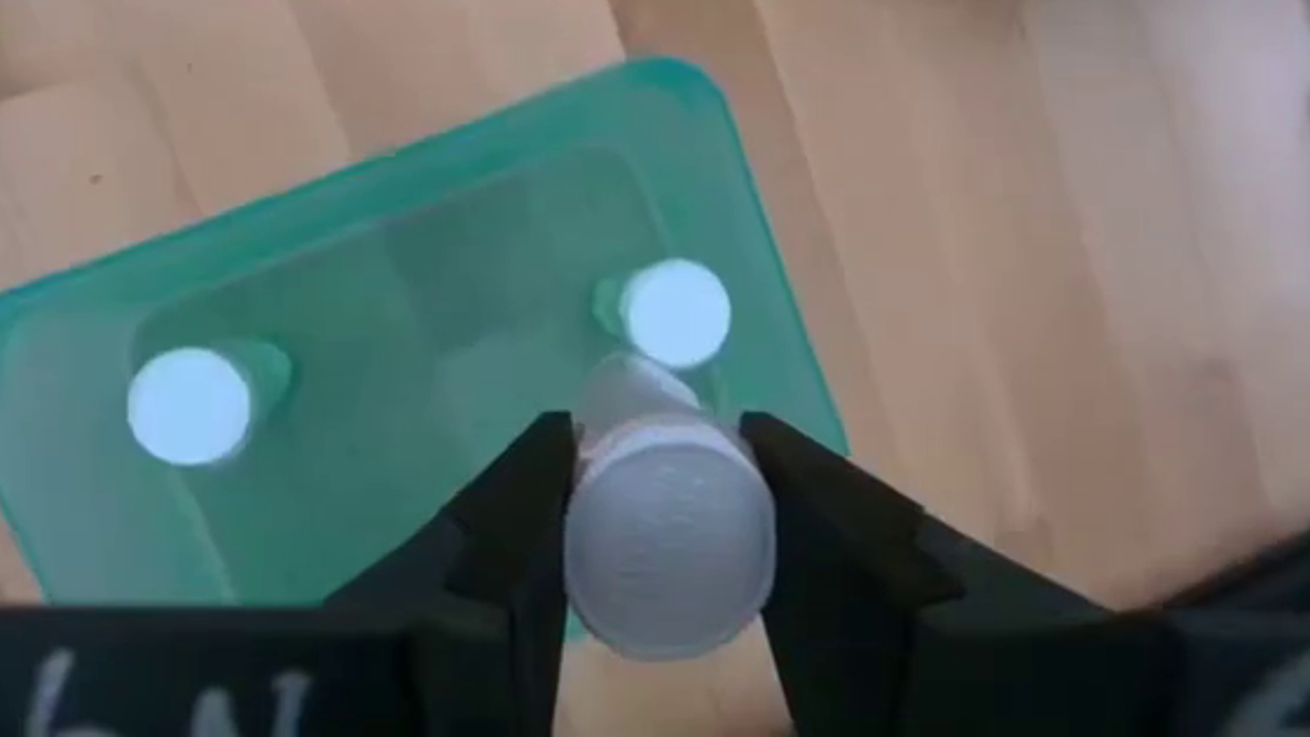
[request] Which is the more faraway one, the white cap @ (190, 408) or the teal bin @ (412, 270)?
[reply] That's the teal bin.
